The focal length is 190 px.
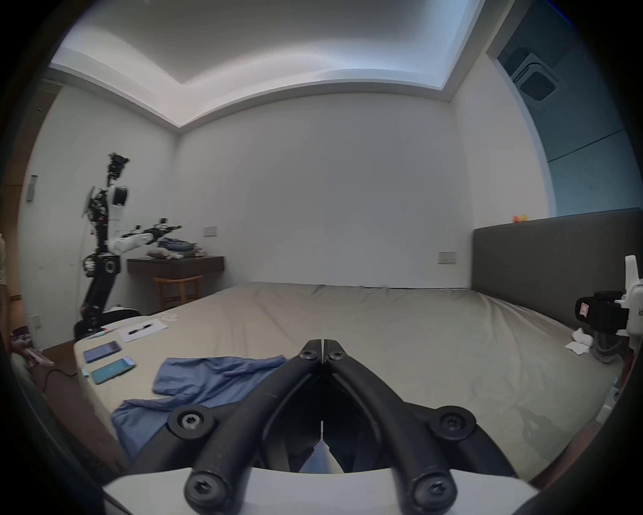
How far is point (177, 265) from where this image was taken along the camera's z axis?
1139 millimetres

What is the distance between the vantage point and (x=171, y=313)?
747 millimetres

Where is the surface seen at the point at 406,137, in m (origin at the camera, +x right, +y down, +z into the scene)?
(0.743, -1.067, 1.362)

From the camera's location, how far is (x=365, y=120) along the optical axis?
1.405 meters

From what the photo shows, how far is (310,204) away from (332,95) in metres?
1.178

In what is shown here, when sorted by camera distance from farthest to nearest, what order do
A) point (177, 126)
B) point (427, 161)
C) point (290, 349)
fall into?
point (177, 126) > point (427, 161) > point (290, 349)

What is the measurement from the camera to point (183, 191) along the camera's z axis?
1.745 metres

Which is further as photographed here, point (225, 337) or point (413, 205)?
point (413, 205)

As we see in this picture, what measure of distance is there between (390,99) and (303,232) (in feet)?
5.185

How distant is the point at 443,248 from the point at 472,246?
285mm

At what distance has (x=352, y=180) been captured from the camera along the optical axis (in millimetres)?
1466

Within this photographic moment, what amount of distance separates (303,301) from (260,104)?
203.1 centimetres

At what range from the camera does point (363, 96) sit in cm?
138.5

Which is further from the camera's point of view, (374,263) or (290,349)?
(374,263)

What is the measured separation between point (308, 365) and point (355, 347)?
0.573 metres

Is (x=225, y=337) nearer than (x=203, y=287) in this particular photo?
Yes

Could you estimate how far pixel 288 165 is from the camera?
153.6cm

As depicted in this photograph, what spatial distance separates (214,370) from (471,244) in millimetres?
1870

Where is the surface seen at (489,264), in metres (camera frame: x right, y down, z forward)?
(1.234, 0.046, 1.054)

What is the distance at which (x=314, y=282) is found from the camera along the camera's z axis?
1.567 metres

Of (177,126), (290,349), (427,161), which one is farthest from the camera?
(177,126)

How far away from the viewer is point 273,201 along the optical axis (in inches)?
62.18

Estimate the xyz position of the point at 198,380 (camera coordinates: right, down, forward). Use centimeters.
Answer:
(-29.9, 29.5, 33.8)
